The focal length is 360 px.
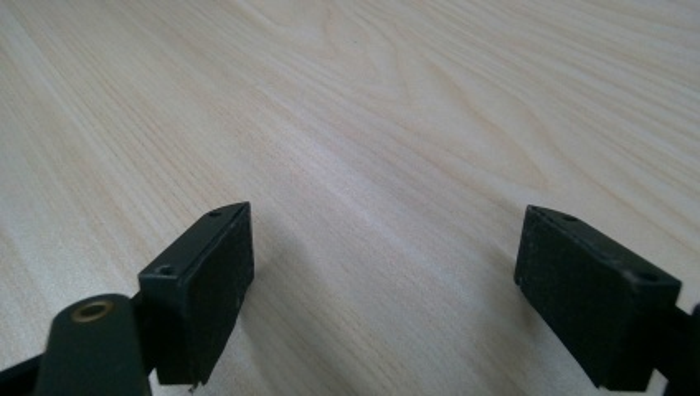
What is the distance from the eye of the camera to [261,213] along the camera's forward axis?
0.114 metres

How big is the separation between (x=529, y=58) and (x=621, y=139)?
0.159 ft

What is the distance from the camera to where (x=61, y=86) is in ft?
0.468

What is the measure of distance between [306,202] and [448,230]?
0.046 metres

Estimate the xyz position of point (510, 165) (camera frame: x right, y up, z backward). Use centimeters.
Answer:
(5.5, 1.1, -12.3)

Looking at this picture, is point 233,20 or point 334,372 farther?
point 233,20

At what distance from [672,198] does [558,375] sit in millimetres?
73

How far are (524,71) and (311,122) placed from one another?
89mm

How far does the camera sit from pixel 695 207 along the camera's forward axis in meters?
0.115

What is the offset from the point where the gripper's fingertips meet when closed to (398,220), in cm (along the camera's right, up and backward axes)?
(0.7, -0.1, -0.1)

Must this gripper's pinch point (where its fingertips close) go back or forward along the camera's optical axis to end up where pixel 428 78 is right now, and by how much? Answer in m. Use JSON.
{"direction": "forward", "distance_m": 0.031}

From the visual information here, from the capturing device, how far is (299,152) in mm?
126

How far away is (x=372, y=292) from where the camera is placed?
0.102 m

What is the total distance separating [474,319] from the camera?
98mm

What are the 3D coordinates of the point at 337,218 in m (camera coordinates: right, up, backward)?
(-0.004, -0.007, -0.113)

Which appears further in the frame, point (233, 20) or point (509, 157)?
point (233, 20)

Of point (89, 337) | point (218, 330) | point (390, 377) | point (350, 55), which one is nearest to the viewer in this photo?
point (89, 337)

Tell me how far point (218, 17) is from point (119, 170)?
0.281 ft

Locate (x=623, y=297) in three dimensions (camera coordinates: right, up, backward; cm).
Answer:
(4.7, -1.7, -6.1)

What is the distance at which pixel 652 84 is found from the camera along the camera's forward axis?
0.463 ft

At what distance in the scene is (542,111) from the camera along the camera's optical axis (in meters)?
0.135

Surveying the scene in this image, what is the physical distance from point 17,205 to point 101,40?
0.269 ft

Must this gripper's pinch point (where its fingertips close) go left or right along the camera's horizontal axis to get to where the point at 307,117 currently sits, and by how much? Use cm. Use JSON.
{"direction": "left", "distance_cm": 2.4}

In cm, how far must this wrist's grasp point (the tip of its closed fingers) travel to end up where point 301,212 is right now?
2.4

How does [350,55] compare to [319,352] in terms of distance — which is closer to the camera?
[319,352]

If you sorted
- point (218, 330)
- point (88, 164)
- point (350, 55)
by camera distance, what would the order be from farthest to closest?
point (350, 55), point (88, 164), point (218, 330)

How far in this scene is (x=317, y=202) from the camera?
116 mm
